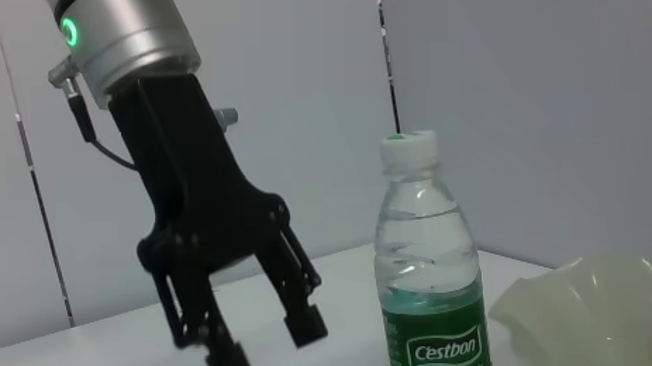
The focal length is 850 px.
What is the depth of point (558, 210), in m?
0.753
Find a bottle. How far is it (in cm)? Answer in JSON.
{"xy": [427, 258], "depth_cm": 47.2}
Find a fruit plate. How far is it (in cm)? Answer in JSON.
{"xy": [580, 321], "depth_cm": 57.6}
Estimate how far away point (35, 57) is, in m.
0.823
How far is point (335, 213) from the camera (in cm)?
97.4
